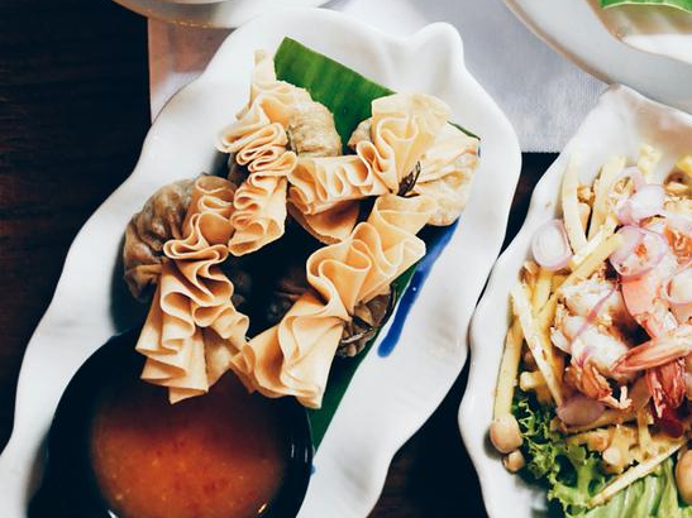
The straight-line distance between the shrimp at column 674, row 300 and the dumpling at column 195, row 300 is 14.8 centimetres.
